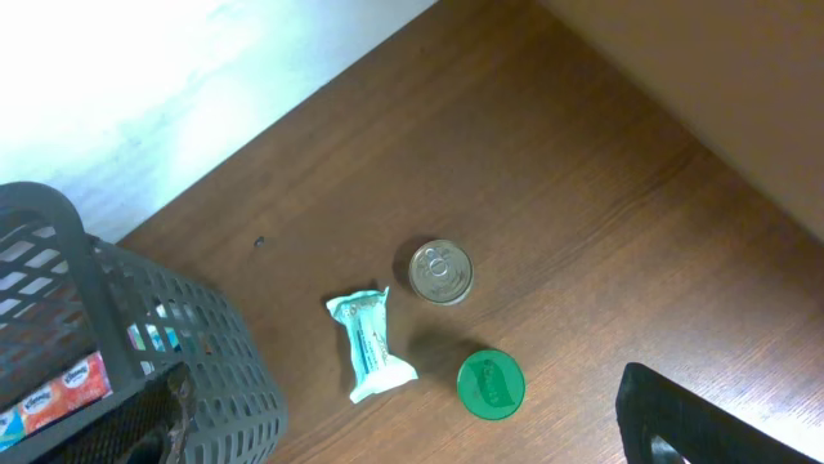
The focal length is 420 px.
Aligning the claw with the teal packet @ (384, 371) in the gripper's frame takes 3cm to the left and 26cm down.
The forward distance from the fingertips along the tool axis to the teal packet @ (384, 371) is 28cm.
